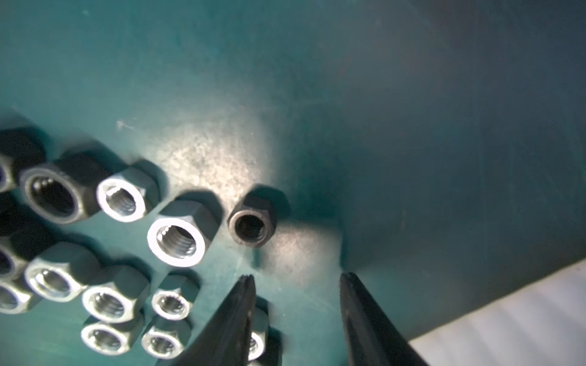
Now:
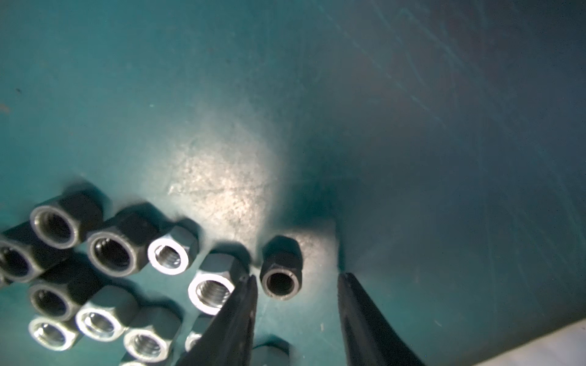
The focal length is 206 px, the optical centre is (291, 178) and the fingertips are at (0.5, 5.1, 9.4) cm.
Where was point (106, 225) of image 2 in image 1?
[43, 162]
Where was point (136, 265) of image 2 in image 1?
[83, 209]
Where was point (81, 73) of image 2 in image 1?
out of view
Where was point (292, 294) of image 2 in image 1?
[264, 239]
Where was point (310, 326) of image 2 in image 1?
[290, 282]
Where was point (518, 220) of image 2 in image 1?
[511, 150]
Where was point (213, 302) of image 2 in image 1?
[176, 252]
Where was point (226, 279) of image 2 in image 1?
[190, 224]
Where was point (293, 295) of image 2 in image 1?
[266, 240]
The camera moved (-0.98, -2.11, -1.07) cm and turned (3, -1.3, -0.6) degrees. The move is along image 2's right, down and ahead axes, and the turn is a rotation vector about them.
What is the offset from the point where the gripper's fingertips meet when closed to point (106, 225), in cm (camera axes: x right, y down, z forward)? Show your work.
Same point in image 1: (43, 162)
Lens distortion: small
Corrected for the turn = (43, 162) rotated by (-3, 1.3, 0.6) degrees = (55, 171)
Shift in y = 171 - 225 = -54 px
Pixels from centre = 171 - 178 = -7 px
Depth = (focal length × move down - pixels from centre × move ahead) / shift = (206 × (-2.11) - (-7) × (-1.07)) / (-54) = (-434.66 - 7.49) / (-54) = -442.15 / (-54) = 8.2 cm
Right of the camera = (x - centre x) × depth / focal length = (106 - 291) × 8.2 / 206 = -7.4 cm
Down from the camera = (y - centre y) × depth / focal length = (225 - 178) × 8.2 / 206 = 1.9 cm
From the fingertips = (right, down, depth) - fingertips = (-7.4, 1.9, 8.2) - (0.5, 5.1, 9.4) = (-7.9, -3.2, -1.2) cm
Between the fingers? no
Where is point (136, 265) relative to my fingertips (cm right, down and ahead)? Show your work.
Same point in image 1: (83, 209)
Lens distortion: small, but non-square pixels can throw off triangulation
Depth ≈ 9.1 cm
Right of the camera ≈ -6.9 cm
Down from the camera ≈ 3.6 cm
From the fingertips = (right, down, depth) - fingertips = (-6.9, 3.6, 9.1) - (0.5, 5.1, 9.4) = (-7.4, -1.5, -0.3) cm
Between the fingers? no
